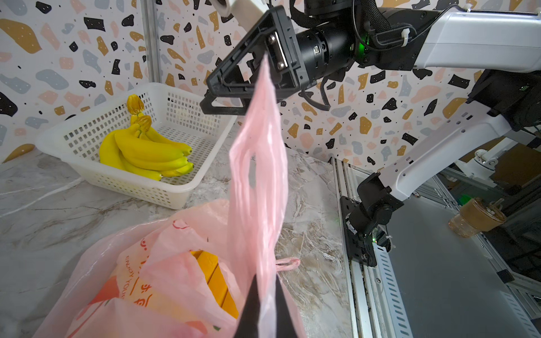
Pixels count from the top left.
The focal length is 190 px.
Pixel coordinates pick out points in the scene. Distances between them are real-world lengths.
* **point-to-point distance pixel (368, 237)–pixel (456, 117):** 30.5 cm
* **distance from pixel (433, 60) to pixel (426, 60):** 1.0 cm
* **camera proximity pixel (433, 60) vs pixel (370, 160):** pixel (433, 60)
* **distance from camera to pixel (368, 237):** 49.7 cm
